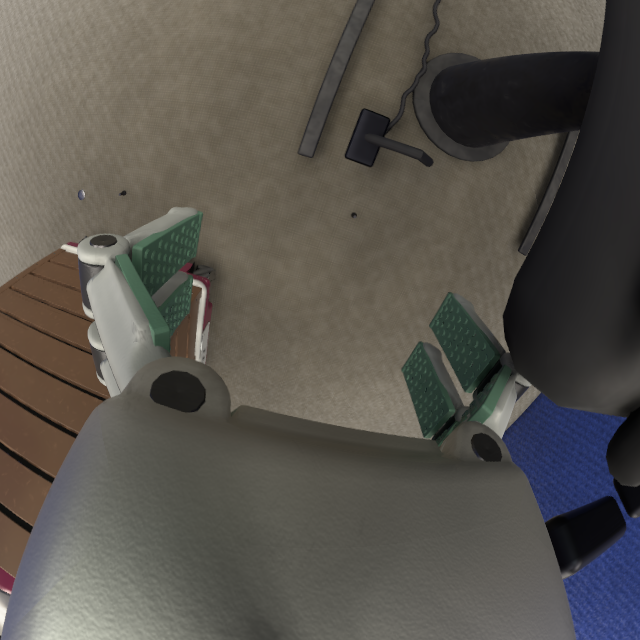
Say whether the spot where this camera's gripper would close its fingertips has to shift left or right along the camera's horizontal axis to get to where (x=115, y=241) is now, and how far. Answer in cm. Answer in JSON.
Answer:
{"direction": "left", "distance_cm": 5.4}

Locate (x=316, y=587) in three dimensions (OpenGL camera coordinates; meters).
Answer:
(0.000, -0.027, -0.020)

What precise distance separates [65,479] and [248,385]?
1.112 metres

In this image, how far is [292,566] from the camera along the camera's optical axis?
2.2 cm

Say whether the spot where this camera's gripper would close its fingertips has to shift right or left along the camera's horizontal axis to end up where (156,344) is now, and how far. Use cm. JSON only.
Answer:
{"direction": "left", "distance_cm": 2.8}

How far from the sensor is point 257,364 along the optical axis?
40.14 inches

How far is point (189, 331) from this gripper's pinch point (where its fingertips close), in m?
0.628

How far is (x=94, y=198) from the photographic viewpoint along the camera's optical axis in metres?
0.673

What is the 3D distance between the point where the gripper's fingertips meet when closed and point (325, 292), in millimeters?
741

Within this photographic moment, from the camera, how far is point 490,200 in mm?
698

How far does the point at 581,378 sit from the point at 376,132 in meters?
0.656

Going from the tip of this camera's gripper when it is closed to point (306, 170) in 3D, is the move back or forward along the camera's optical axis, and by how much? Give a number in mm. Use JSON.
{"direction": "forward", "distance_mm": 547}

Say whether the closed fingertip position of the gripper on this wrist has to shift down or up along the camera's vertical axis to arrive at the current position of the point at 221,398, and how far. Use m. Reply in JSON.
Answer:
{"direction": "down", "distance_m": 0.020}

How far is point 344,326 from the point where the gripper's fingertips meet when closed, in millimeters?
808

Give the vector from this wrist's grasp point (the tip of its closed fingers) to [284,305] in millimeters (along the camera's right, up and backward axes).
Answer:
(-108, 36, -761)

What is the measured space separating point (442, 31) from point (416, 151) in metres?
0.441

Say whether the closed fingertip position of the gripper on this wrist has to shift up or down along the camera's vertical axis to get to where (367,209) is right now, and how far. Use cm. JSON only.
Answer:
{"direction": "up", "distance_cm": 28.6}

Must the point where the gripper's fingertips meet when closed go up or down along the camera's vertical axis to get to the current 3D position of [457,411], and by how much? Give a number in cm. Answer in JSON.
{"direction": "down", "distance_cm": 4.6}

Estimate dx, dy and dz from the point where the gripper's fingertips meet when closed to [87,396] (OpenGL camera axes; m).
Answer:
(-0.352, -0.125, -0.204)

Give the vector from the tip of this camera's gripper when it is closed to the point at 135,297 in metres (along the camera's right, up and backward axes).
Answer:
(-0.036, -0.004, 0.077)
